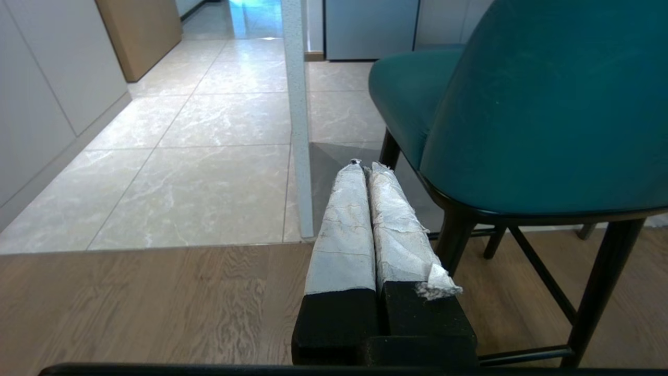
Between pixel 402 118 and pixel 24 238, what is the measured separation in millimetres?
1322

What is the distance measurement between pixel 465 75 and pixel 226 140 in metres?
1.464

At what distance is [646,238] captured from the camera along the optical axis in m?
1.131

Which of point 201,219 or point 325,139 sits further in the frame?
point 325,139

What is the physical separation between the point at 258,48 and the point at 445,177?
272.1 cm

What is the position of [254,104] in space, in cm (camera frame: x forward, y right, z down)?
(194.8, -45.6, -50.6)

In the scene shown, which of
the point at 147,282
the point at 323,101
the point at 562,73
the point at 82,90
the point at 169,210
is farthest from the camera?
the point at 323,101

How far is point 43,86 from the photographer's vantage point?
1.324 m

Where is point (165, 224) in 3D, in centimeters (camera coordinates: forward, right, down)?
(117.1, -58.6, 11.2)

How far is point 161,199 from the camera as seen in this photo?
126.9cm

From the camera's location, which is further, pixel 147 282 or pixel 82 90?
pixel 82 90

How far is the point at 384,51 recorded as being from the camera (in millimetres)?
2498

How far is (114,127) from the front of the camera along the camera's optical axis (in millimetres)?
1712

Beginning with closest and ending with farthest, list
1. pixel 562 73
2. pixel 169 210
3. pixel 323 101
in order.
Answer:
pixel 562 73, pixel 169 210, pixel 323 101

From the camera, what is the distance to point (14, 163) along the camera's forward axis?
1.194m

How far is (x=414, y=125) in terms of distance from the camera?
0.461m

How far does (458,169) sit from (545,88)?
0.398ft

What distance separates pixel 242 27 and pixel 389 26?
160.5cm

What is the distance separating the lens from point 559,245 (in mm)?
1114

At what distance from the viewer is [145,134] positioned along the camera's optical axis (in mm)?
1662

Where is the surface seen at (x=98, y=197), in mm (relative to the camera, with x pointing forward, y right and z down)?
(1277, -895, 19)

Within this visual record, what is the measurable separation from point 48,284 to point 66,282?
4.7 cm

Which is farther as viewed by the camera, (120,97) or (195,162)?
(120,97)
